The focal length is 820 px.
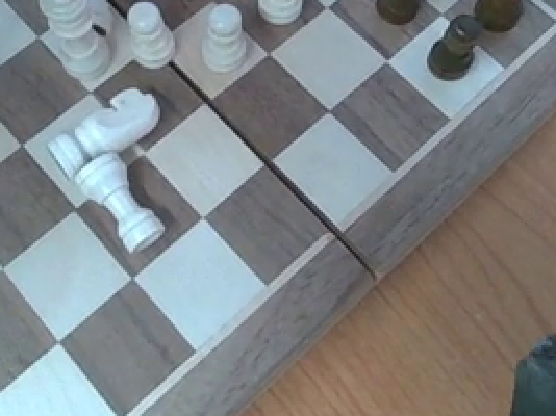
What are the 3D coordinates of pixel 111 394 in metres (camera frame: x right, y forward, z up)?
(-0.051, 0.255, -0.056)

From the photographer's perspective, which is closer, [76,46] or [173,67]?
[76,46]

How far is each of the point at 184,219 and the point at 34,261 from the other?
0.165 feet

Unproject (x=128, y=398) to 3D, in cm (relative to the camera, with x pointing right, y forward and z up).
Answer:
(-4.6, 25.5, -5.7)

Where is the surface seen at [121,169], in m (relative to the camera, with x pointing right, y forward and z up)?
(-0.051, 0.263, 0.013)

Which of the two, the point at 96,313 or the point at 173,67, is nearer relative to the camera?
the point at 96,313

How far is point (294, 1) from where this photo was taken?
286 millimetres

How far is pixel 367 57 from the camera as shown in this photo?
0.962ft

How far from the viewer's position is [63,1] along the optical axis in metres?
0.242

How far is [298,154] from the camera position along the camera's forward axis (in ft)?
0.919

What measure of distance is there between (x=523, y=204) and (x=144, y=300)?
0.142 metres

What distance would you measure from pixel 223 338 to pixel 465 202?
0.105 metres

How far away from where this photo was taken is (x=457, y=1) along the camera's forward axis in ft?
0.994

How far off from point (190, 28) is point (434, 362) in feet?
0.474

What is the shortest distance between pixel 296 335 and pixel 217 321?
2.5cm

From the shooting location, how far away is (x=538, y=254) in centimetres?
30.1

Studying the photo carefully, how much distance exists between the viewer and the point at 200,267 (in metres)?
0.267

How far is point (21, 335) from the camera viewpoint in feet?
0.847

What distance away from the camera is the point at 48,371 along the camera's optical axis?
25.6cm

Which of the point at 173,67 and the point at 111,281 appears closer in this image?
the point at 111,281
